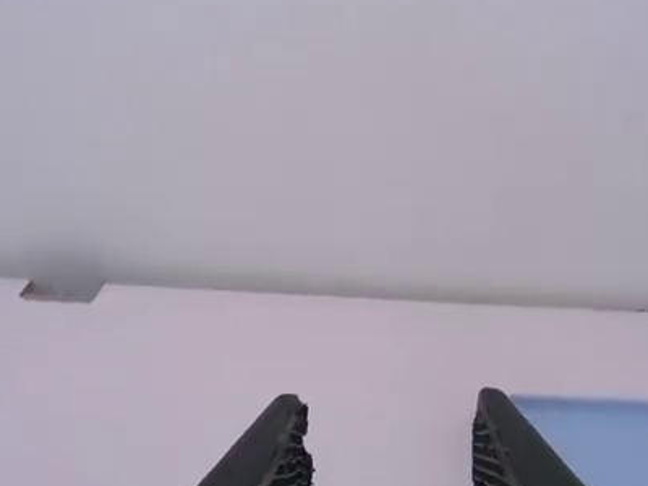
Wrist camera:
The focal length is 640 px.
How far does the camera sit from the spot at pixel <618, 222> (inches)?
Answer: ~23.3 inches
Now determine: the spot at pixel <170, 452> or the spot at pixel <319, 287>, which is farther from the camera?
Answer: The spot at pixel <319, 287>
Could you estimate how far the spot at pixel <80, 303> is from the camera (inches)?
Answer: ~23.4 inches
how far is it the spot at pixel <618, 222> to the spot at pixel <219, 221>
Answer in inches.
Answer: ~15.1 inches
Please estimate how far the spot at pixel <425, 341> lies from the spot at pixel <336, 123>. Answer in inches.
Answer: ~8.2 inches
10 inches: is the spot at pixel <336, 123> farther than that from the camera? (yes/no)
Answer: Yes
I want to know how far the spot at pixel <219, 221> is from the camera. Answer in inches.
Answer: ~24.3 inches
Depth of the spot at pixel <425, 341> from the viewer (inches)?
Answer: ~22.2 inches
